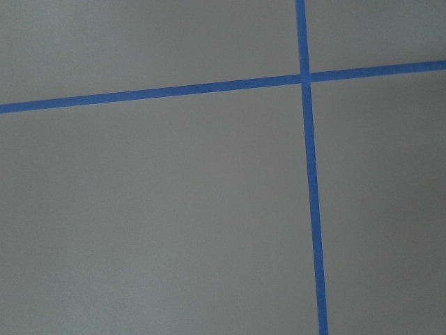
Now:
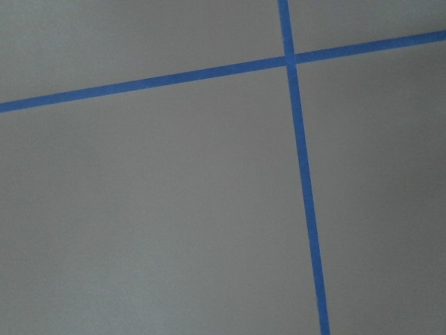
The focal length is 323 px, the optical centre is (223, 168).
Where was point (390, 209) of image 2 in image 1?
[393, 226]
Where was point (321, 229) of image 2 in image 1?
[325, 241]
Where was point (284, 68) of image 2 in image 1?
[299, 85]
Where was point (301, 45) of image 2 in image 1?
[316, 65]
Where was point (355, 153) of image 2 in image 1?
[362, 171]
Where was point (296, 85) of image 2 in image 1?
[309, 102]
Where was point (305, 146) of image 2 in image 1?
[315, 161]
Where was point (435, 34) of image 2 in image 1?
[444, 62]
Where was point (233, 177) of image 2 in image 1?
[244, 186]
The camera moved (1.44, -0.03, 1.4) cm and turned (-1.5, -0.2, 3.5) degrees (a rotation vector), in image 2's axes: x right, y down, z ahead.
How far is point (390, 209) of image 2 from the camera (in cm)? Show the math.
Match in image 1: (393, 226)
Lens distortion: small
With the camera's turn undone = (393, 226) rotated by (1.5, 0.2, -3.5) degrees = (397, 207)
Parallax in x = 397 - 390 = 7 px, too small to triangulate
Estimated depth: about 33.5 cm
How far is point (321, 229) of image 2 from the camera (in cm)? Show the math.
Match in image 1: (325, 241)
Lens distortion: small
With the camera's turn undone = (325, 241) rotated by (1.5, 0.2, -3.5) degrees = (330, 226)
Parallax in x = 330 - 321 = 9 px, too small to triangulate
Estimated depth: about 34.2 cm
